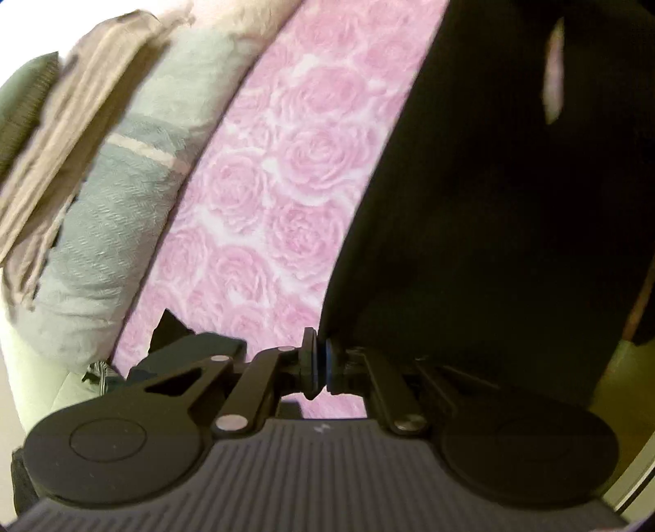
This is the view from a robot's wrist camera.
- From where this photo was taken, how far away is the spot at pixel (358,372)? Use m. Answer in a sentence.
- In this image, the depth of the spot at pixel (358,372) is roughly 0.099m.
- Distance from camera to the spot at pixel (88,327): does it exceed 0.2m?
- Yes.
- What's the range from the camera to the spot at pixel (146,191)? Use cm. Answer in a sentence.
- From the lens, the spot at pixel (146,191) is about 45.7cm away.
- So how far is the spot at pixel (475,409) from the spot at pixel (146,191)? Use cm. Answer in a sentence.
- Taking depth into account, the spot at pixel (475,409) and the spot at pixel (146,191) are 55.4cm apart.
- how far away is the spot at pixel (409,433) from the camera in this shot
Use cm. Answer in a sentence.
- In camera coordinates, the spot at pixel (409,433) has a depth of 5.8cm.
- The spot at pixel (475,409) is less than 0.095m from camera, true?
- Yes.
